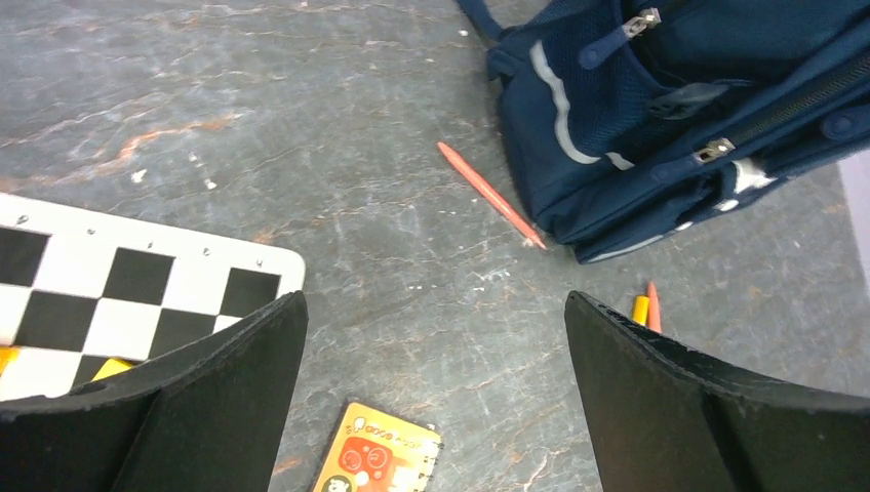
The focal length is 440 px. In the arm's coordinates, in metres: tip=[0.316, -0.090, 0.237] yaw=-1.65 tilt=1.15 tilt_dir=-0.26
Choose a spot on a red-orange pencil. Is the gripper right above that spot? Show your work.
Red-orange pencil: pixel (451, 154)
Going straight down, the gripper lands at: (334, 332)
Offset right in the picture ~ 0.097 m
Offset up in the picture ~ 0.163 m
Picture right, in the arm's axes = (cos(yaw), sin(yaw)) = (cos(-1.65), sin(-1.65)) = (-0.079, -0.997)
Picture up, in the arm's axes = (-sin(yaw), cos(yaw)) = (0.997, -0.079)
Move = offset right * picture right + offset up * picture up = 0.097 * (-0.079, -0.997) + 0.163 * (0.997, -0.079) = (0.155, -0.110) m
New position = tip + move = (0.316, -0.090) + (0.155, -0.110) = (0.471, -0.200) m
Distance to move = sqrt(0.155**2 + (-0.110)**2) = 0.190 m
Lined up (within 0.02 m)? 0.190 >= 0.02, so no
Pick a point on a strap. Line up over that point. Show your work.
Strap: pixel (481, 25)
Going straight down, the gripper lands at: (334, 332)
Offset right in the picture ~ 0.134 m
Offset up in the picture ~ 0.317 m
Picture right, in the arm's axes = (cos(yaw), sin(yaw)) = (cos(-1.65), sin(-1.65)) = (-0.079, -0.997)
Picture up, in the arm's axes = (-sin(yaw), cos(yaw)) = (0.997, -0.079)
Move = offset right * picture right + offset up * picture up = 0.134 * (-0.079, -0.997) + 0.317 * (0.997, -0.079) = (0.305, -0.159) m
New position = tip + move = (0.316, -0.090) + (0.305, -0.159) = (0.621, -0.249) m
Distance to move = sqrt(0.305**2 + (-0.159)**2) = 0.344 m
Lined up to begin with (within 0.02 m)? 0.344 >= 0.02, so no
